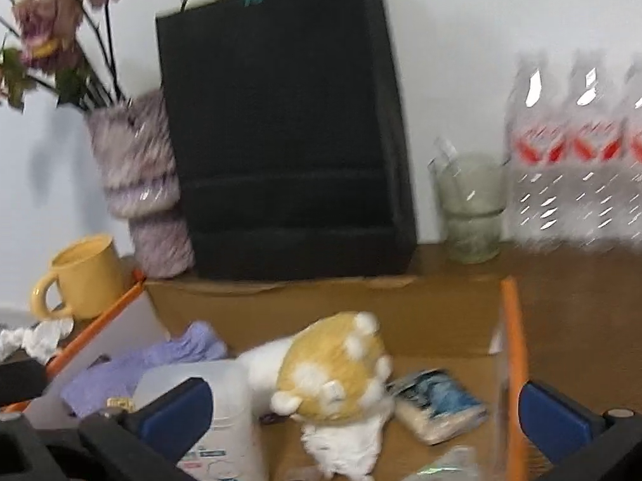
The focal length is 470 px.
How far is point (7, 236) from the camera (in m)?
0.836
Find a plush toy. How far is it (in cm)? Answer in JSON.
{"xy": [333, 378], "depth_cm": 25.6}
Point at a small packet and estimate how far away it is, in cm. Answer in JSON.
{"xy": [440, 405], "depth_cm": 30.1}
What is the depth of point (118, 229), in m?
0.731
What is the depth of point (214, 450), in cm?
24.2
